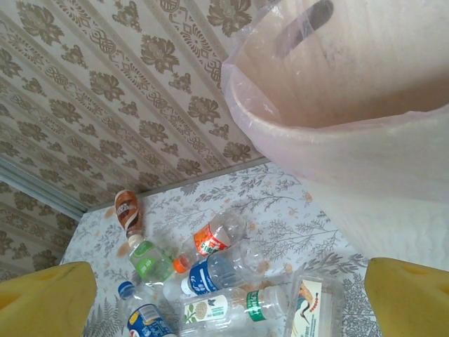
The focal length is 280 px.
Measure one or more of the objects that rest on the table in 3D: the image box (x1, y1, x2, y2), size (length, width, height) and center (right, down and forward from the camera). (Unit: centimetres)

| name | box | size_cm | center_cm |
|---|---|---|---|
| clear plastic bottle | [163, 239, 266, 301] | [18.8, 6.1, 6.8] | [-2.1, 18.5, 45.4] |

